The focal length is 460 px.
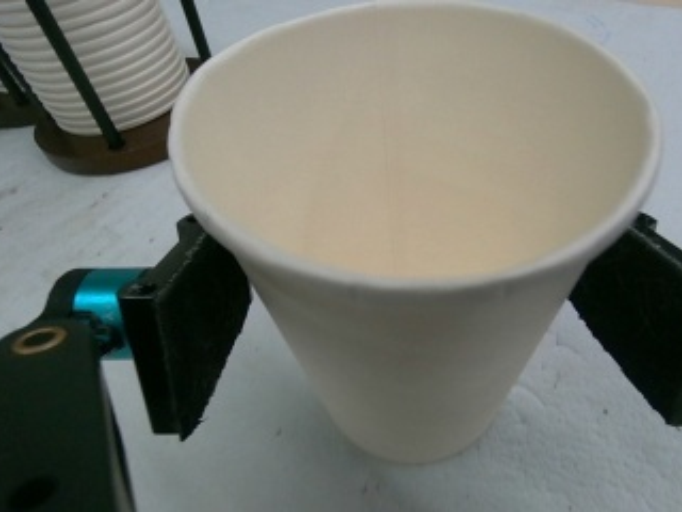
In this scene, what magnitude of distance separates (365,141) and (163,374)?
62 mm

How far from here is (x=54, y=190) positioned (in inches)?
9.35

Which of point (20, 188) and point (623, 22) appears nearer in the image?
point (20, 188)

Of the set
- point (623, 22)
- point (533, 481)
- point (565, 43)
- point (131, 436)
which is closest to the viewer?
point (565, 43)

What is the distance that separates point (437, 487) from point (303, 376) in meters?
0.051

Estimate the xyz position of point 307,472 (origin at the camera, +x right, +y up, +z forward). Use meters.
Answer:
(-0.009, -0.058, 0.124)

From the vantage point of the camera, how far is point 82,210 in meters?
0.224

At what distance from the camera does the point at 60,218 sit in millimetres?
221

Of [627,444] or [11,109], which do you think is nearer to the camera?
[627,444]

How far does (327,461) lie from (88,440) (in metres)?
0.087

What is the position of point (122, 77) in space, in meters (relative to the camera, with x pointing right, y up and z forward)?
(-0.104, 0.086, 0.229)

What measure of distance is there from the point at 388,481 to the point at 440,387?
0.204ft

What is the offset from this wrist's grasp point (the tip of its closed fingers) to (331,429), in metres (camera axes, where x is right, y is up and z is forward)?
(-0.019, -0.043, 0.020)

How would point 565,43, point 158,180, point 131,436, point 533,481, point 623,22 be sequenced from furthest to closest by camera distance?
point 623,22 > point 158,180 > point 131,436 > point 533,481 > point 565,43

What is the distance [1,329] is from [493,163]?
0.602 feet

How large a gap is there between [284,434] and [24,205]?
185mm

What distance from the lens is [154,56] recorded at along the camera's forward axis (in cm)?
23.6

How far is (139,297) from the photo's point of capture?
0.226 ft

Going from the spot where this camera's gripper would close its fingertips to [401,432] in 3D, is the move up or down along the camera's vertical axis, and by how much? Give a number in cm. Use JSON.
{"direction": "down", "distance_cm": 2.9}

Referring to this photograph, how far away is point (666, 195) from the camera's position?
17.0 centimetres

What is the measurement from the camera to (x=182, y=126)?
7.0 cm

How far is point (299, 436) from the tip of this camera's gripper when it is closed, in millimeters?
56

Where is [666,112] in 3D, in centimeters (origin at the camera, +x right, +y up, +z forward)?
(15.3, 6.8, 20.6)

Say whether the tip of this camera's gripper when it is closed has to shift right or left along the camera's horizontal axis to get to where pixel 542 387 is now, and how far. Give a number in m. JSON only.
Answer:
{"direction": "right", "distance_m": 0.041}

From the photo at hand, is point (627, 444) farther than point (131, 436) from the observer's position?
No

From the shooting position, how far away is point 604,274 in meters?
0.083

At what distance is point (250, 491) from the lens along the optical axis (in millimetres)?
124
